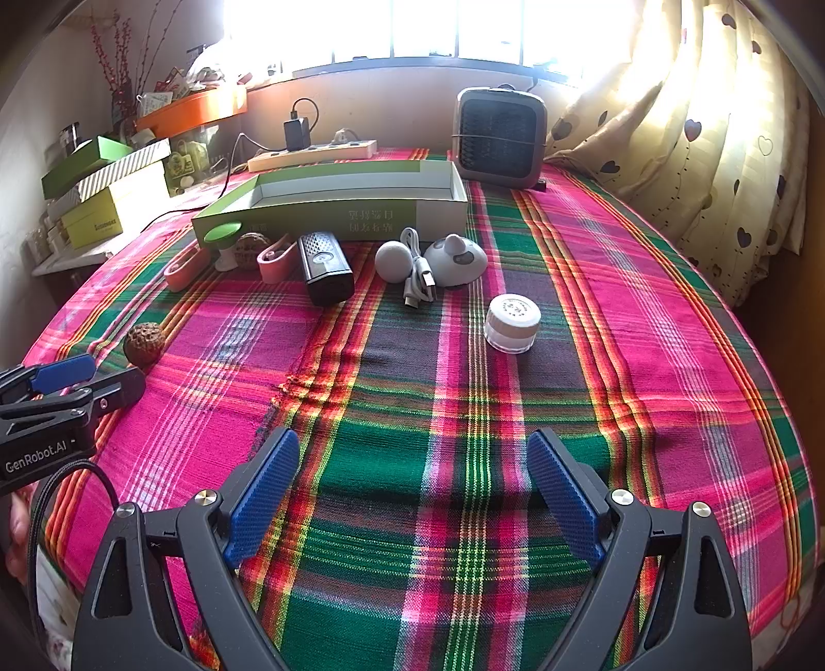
Question: Not the length, the width: how wide is the white-lidded jar? Answer in cm.
Answer: 2.7 centimetres

Question: Quick check: how far is the plaid cloth at (618, 310) from the white-lidded jar at (512, 323)? Answer in cm.
Answer: 10.2 centimetres

Question: Depth-wise, which is further back, the grey heater or the white-lidded jar?
Answer: the grey heater

Question: Estimate depth: the plaid cloth. Answer in cm.
Answer: 18.2 centimetres

